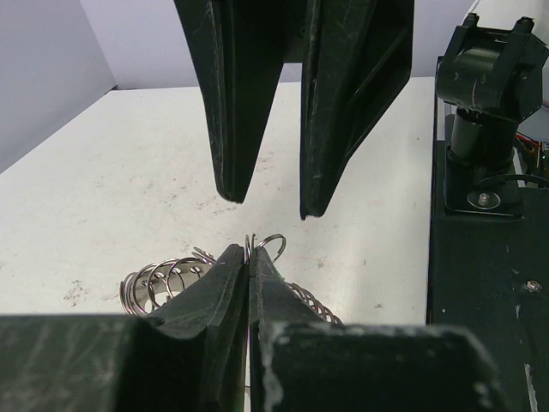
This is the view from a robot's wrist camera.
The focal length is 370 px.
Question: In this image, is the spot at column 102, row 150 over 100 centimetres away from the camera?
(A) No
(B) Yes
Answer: (A) No

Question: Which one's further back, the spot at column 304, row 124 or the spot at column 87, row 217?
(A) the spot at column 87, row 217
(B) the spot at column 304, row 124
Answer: (A) the spot at column 87, row 217

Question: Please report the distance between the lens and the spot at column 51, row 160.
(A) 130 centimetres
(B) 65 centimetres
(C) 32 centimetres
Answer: (B) 65 centimetres

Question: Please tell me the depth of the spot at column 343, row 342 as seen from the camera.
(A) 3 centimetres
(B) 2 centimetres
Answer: (A) 3 centimetres

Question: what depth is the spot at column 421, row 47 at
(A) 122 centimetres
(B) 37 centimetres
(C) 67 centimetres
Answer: (C) 67 centimetres

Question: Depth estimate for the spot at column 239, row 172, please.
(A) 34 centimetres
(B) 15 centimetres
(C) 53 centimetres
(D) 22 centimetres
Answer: (B) 15 centimetres

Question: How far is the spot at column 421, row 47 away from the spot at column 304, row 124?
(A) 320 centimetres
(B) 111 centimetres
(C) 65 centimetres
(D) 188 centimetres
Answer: (C) 65 centimetres

